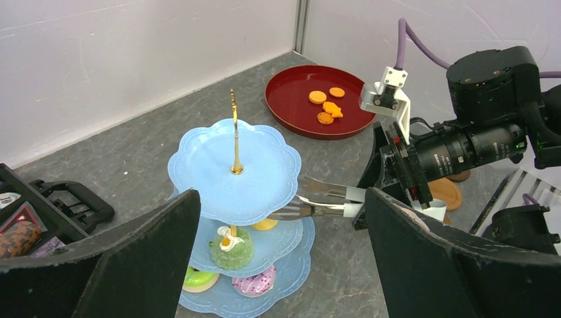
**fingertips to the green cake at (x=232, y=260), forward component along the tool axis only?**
50 millimetres

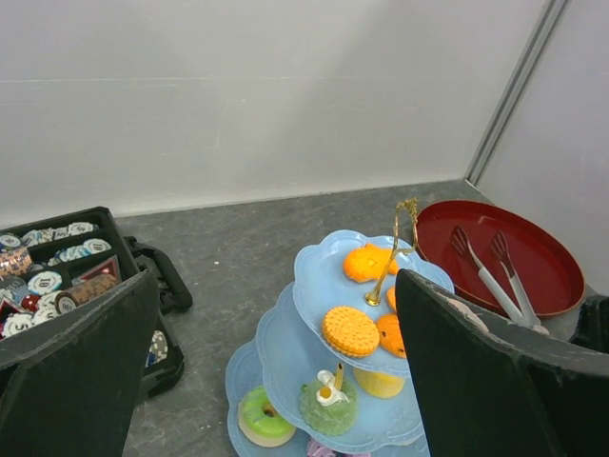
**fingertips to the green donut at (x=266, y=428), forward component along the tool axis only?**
35 millimetres

